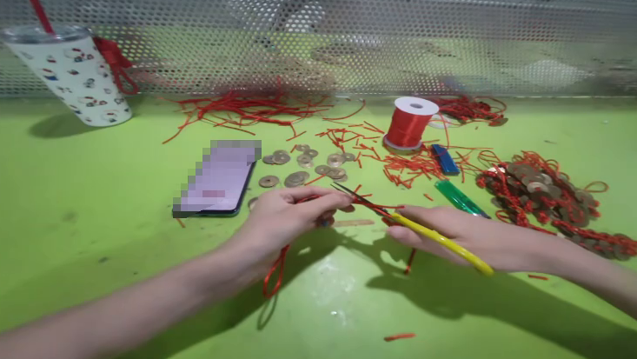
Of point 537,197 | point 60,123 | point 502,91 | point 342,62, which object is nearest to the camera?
point 537,197

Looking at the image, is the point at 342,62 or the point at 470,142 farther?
the point at 342,62

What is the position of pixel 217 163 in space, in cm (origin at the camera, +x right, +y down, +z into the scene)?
(-14.3, -3.2, 40.0)

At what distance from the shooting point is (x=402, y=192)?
1.248 ft

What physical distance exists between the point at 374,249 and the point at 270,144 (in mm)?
260

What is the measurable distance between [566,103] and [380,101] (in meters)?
0.500

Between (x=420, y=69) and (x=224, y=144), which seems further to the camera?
(x=420, y=69)

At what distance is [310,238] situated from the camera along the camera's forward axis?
0.331m

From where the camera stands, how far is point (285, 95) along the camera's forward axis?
0.563m

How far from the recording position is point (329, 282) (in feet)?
0.975

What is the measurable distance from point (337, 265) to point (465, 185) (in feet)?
0.769

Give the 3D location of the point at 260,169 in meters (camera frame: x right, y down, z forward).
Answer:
(-0.083, -0.021, 0.405)

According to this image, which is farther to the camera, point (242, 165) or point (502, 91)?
point (502, 91)

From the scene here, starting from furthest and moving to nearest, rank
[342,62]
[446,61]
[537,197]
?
1. [446,61]
2. [342,62]
3. [537,197]

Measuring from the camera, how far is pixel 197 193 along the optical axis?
36.0 centimetres

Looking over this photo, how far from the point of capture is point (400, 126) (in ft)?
1.358

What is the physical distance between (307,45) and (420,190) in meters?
0.599

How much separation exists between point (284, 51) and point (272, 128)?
310mm

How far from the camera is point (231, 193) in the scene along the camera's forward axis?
35.8cm

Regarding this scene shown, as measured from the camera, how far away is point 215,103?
52.3 centimetres

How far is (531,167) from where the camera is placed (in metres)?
0.391

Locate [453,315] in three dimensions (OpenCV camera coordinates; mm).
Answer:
(123, 160, 275)

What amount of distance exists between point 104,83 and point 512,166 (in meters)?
0.631
